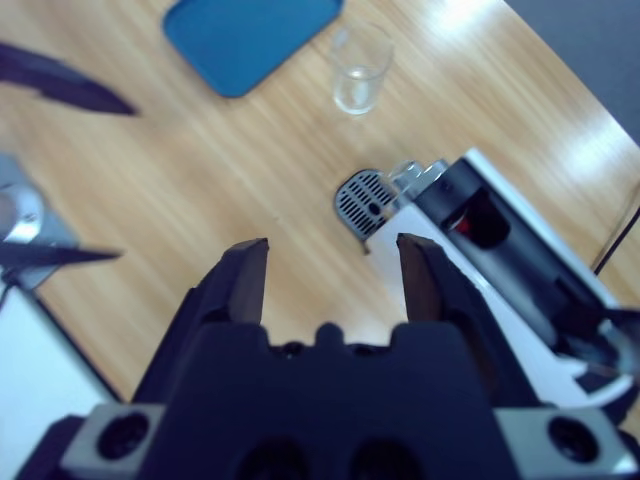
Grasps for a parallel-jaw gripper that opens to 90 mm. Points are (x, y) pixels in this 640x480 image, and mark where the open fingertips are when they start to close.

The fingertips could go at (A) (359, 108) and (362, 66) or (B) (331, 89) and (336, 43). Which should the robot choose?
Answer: A

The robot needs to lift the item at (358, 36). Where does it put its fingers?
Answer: [[328, 50], [394, 65]]

